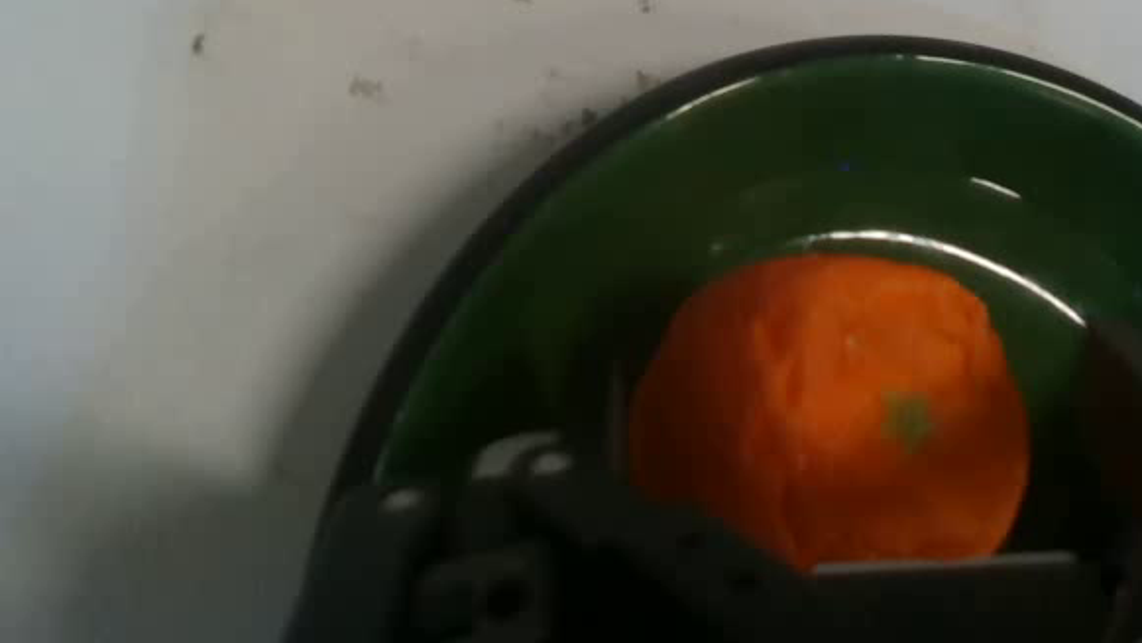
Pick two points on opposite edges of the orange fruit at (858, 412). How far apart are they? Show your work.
Physical span ≈ 6.1 cm
Edge pixels: (629, 412), (1025, 412)
Apparent span = 1025 - 629 = 396 px
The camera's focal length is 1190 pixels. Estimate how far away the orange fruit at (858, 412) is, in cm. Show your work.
Distance = focal length * physical span / apparent span = 1190 * 6.1 / 396 = 18.3 cm
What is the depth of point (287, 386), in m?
0.200
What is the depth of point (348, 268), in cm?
20.9
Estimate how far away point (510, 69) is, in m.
0.229
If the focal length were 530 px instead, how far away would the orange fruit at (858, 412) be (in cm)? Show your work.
Distance = focal length * physical span / apparent span = 530 * 6.1 / 396 = 8.2 cm
